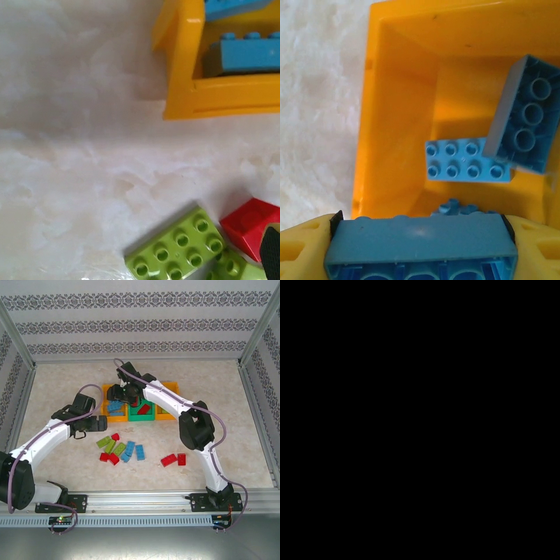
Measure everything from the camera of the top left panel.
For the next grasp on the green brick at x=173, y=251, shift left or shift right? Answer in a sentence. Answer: To line up with the green brick at x=173, y=251, the gripper must shift right.
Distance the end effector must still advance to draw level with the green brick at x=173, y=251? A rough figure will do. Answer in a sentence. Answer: The axial distance from the jaws to the green brick at x=173, y=251 is 6cm.
